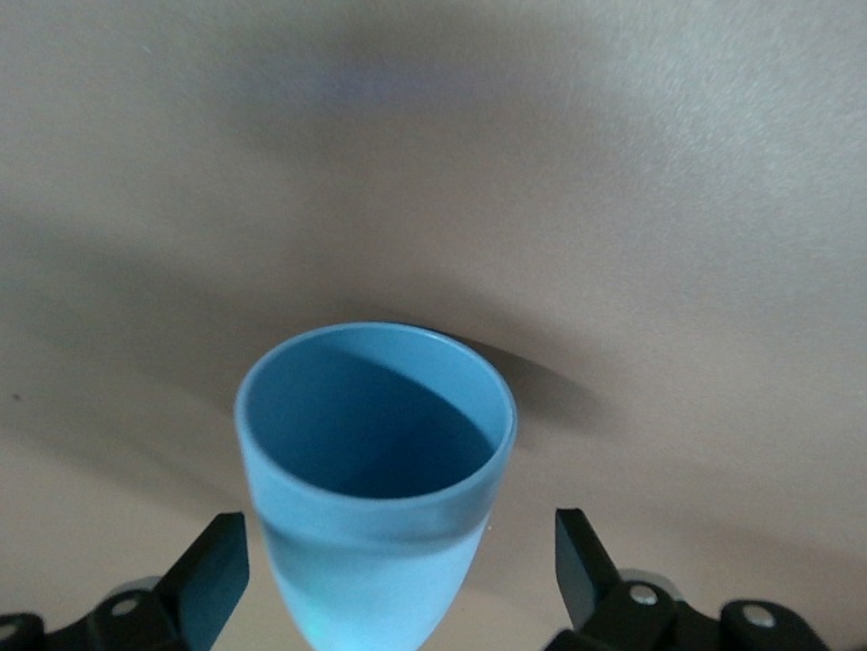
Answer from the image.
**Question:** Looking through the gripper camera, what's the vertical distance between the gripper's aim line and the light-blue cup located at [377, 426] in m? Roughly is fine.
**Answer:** Up 0.02 metres.

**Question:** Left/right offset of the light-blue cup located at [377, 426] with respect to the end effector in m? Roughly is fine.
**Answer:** Left 0.01 metres.

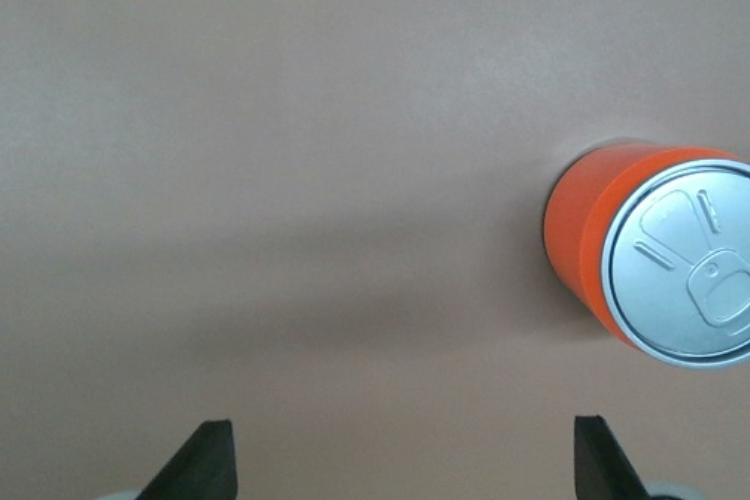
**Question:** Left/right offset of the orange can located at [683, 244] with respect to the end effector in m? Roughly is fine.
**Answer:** Right 0.20 metres.

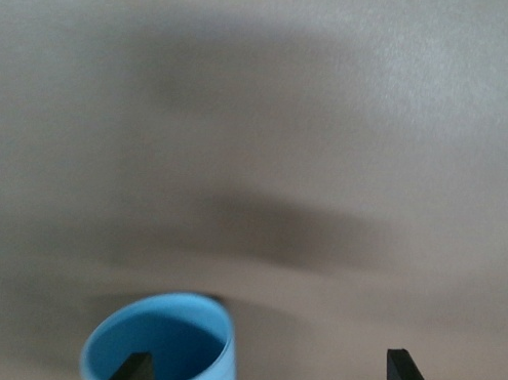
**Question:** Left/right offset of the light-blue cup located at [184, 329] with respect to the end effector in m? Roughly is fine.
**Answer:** Left 0.06 metres.

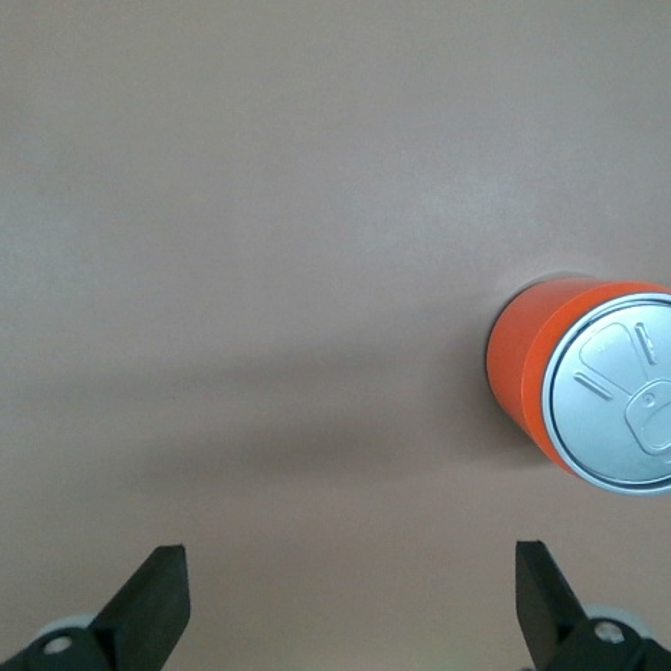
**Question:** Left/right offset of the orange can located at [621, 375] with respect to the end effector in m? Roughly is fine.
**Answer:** Right 0.19 metres.

